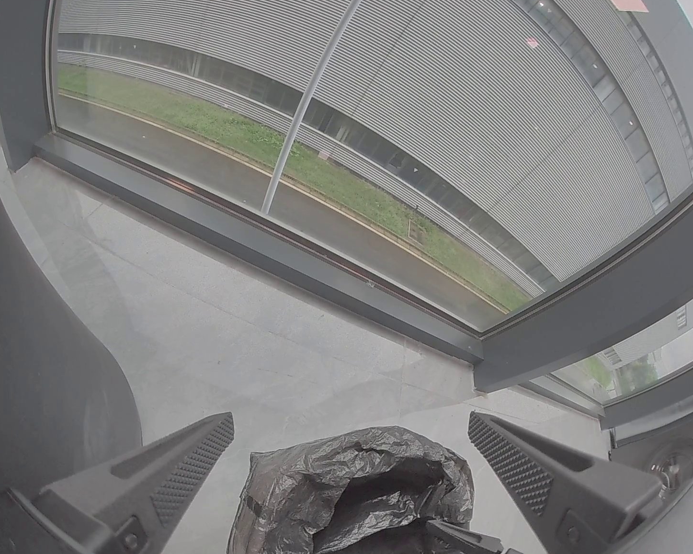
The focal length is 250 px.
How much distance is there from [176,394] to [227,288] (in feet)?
0.692

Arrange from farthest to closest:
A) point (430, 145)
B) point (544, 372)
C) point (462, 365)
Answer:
point (462, 365), point (544, 372), point (430, 145)

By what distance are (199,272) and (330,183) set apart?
0.303 m

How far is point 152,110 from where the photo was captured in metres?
0.368

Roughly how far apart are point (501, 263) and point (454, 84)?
377mm

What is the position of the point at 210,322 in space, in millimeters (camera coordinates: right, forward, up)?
(-241, 401, -79)

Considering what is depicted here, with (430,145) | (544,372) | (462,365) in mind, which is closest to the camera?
(430,145)

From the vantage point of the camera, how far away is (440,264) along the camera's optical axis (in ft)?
1.774

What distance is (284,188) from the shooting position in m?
0.475

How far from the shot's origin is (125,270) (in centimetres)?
36.7

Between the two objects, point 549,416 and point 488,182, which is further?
point 549,416

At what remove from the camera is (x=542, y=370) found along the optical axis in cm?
48.3

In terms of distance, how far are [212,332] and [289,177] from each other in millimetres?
316

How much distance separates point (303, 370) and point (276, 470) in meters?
0.281

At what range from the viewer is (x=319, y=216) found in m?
0.509

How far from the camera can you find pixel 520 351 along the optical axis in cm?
54.0

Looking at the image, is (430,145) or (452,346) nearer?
(430,145)

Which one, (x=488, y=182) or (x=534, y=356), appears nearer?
(x=488, y=182)

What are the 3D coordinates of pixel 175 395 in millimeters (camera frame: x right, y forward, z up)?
(-265, 312, -178)

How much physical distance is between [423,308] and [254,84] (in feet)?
1.975

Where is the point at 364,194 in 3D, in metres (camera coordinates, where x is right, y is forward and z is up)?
(0.034, 0.457, 0.155)

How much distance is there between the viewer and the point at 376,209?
1.557ft

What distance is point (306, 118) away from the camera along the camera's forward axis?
14.62 inches
